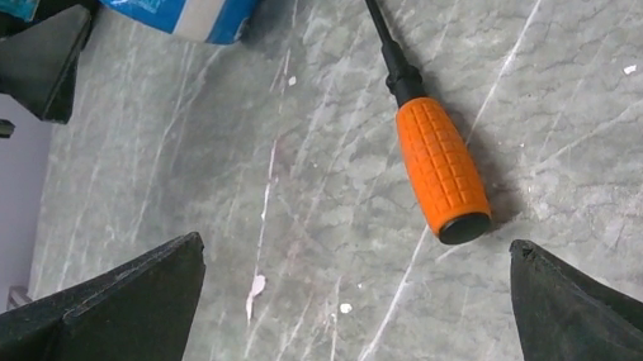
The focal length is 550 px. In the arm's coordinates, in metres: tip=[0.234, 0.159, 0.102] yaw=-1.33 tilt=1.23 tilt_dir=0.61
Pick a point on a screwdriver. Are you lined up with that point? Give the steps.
Screwdriver: pixel (444, 176)
Going straight down, the gripper lands at: (531, 262)
Gap right in the image ≈ -0.021 m
Gap up in the image ≈ 0.033 m
Image right, in the arm's axes = (cos(yaw), sin(yaw)) = (cos(-1.33), sin(-1.33)) = (0.238, -0.971)
Image up, in the arm's axes = (-sin(yaw), cos(yaw)) = (0.971, 0.238)
Move = gap right × image right + gap up × image up = -0.021 × (0.238, -0.971) + 0.033 × (0.971, 0.238) = (0.027, 0.028) m
New position = tip + move = (0.234, 0.159) + (0.027, 0.028) = (0.261, 0.187) m
Length of the move = √(0.027² + 0.028²) = 0.039 m
Lined up (within 0.02 m)? 0.039 ≥ 0.02, so no
